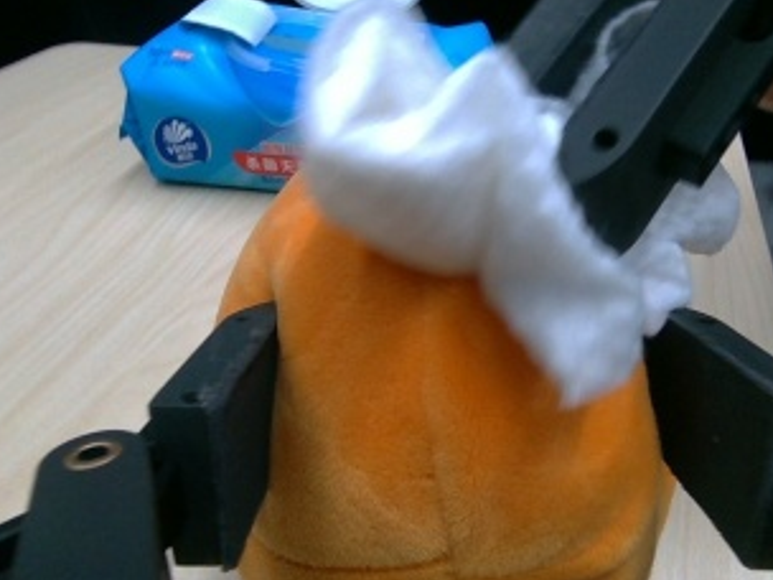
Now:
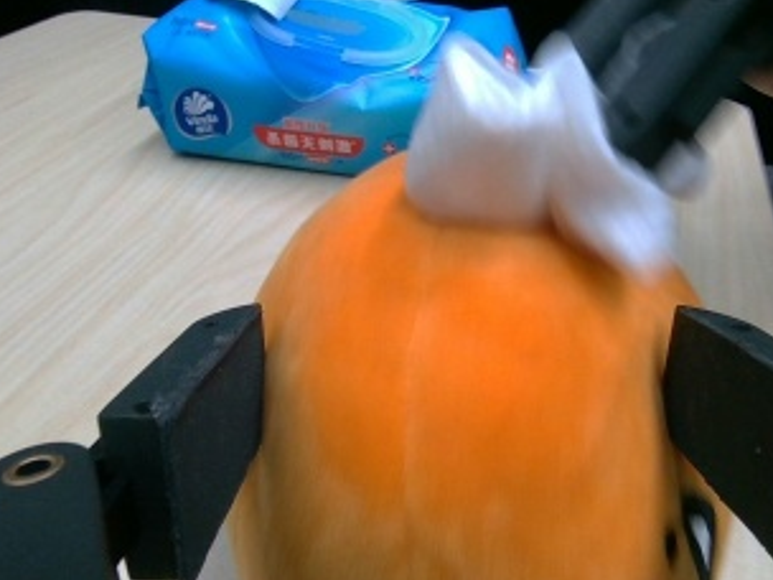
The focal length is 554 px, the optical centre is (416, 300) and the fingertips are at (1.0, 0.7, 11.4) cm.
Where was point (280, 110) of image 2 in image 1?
[258, 135]
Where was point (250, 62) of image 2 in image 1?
[226, 89]
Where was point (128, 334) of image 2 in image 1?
[106, 366]
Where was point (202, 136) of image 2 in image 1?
[182, 163]
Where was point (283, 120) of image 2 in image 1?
[261, 145]
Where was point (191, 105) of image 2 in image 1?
[171, 134]
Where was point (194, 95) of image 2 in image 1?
[173, 123]
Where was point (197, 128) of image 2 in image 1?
[177, 156]
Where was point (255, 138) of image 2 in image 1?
[235, 164]
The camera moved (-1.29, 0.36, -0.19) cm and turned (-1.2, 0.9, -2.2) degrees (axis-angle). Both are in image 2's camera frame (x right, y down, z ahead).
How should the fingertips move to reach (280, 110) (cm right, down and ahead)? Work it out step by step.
Match in image 1: (258, 135)
Lens distortion: small
Without the rotation = (258, 135) rotated by (1.2, -0.9, 2.2) degrees = (254, 115)
Disparity in x = 254 - 280 = -26 px
Pixels from centre = 254 - 416 = -162 px
Depth = (focal length × move right - pixels from centre × move ahead) / disparity = (554 × (-1.29) - (-162) × (-0.19)) / (-26) = (-714.66 - 30.78) / (-26) = -745.44 / (-26) = 28.7 cm
Right of the camera = (x - centre x) × depth / focal length = (280 - 416) × 28.7 / 554 = -7.0 cm
Down from the camera = (y - centre y) × depth / focal length = (110 - 300) × 28.7 / 554 = -9.8 cm
From the fingertips = (right, down, depth) - fingertips = (-7.0, -9.8, 28.7) - (1.0, 0.7, 11.4) = (-8.0, -10.5, 17.3) cm
Would closing now pinch that exact spot? no
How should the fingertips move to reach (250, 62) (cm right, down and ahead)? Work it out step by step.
Match in image 1: (226, 89)
Lens distortion: small
Without the rotation = (226, 89) rotated by (1.2, -0.9, 2.2) degrees = (223, 67)
Disparity in x = 223 - 250 = -27 px
Pixels from centre = 223 - 416 = -193 px
Depth = (focal length × move right - pixels from centre × move ahead) / disparity = (554 × (-1.29) - (-193) × (-0.19)) / (-27) = (-714.66 - 36.67) / (-27) = -751.33 / (-27) = 27.8 cm
Right of the camera = (x - centre x) × depth / focal length = (250 - 416) × 27.8 / 554 = -8.3 cm
Down from the camera = (y - centre y) × depth / focal length = (62 - 300) × 27.8 / 554 = -11.9 cm
From the fingertips = (right, down, depth) - fingertips = (-8.3, -11.9, 27.8) - (1.0, 0.7, 11.4) = (-9.3, -12.6, 16.4) cm
Would closing now pinch that exact spot? no
